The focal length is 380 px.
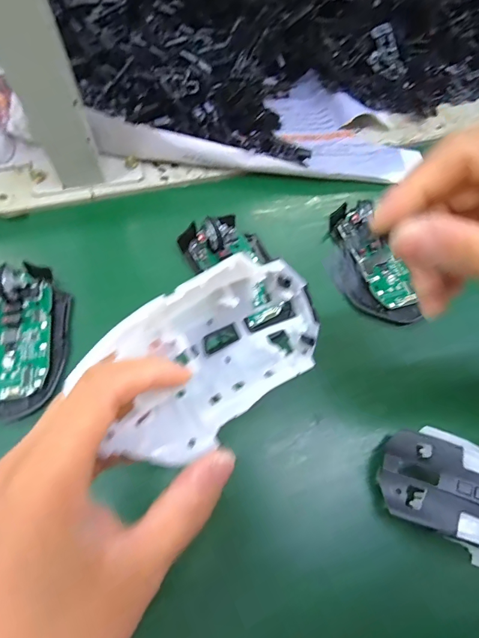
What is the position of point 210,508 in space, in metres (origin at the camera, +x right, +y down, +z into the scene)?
(-0.011, 0.074, 0.147)

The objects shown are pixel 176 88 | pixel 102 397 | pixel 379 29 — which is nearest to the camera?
pixel 102 397

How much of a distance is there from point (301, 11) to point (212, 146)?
0.673 ft

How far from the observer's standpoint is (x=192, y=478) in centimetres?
14.7

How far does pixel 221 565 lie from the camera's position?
26.3 cm

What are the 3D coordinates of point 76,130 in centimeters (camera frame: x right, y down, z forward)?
(-12.4, -14.4, 28.6)

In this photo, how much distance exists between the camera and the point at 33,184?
334mm

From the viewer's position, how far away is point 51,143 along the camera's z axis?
293 millimetres

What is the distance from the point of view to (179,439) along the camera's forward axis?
165mm

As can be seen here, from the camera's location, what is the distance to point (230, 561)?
26.6 cm

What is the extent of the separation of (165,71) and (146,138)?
8.2cm

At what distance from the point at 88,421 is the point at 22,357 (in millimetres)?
173

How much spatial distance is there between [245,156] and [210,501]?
0.29 m

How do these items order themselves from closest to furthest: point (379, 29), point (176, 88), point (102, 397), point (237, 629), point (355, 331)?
point (102, 397)
point (237, 629)
point (355, 331)
point (176, 88)
point (379, 29)

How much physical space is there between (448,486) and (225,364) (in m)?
0.16

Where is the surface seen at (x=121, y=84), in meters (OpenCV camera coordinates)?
(-0.109, -0.217, 0.347)

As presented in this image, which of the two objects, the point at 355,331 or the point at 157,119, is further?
the point at 157,119

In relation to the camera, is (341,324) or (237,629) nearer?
(237,629)

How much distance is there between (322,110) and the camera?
39.4 centimetres

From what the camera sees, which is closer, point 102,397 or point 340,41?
point 102,397

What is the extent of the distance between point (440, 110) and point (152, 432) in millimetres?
458

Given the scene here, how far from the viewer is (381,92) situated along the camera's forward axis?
1.354ft

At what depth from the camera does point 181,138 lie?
0.33 m
